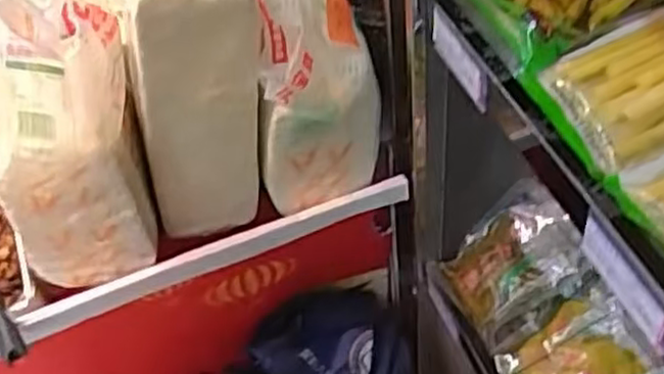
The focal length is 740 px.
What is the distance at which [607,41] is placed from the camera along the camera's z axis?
615 mm

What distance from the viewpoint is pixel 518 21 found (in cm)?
63.8

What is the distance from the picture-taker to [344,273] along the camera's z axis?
1086 millimetres

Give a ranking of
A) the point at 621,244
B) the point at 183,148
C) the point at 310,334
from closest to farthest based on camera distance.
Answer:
the point at 621,244
the point at 183,148
the point at 310,334

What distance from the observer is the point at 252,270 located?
0.964 meters

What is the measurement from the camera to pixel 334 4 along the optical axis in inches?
35.35

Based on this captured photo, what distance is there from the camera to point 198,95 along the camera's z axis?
774mm

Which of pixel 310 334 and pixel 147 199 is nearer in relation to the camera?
pixel 147 199

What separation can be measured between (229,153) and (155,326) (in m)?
0.288

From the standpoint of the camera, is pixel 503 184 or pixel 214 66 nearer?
pixel 214 66

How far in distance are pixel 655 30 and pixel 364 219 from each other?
450 millimetres

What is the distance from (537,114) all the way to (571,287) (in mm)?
459

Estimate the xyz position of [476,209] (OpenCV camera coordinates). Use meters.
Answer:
(0.204, 0.032, 1.038)

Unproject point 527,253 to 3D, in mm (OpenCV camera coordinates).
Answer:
(258, 88, 968)

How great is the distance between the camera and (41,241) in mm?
829

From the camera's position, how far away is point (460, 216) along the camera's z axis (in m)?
1.057

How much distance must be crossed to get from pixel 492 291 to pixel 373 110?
0.315 m

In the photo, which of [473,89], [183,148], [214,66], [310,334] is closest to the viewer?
[473,89]

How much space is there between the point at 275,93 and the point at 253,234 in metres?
0.223

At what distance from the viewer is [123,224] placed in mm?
817

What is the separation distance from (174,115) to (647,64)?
0.470 m

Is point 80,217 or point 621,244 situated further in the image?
point 80,217

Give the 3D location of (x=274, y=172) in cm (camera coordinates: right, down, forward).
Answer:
(-6.6, -1.7, 86.4)
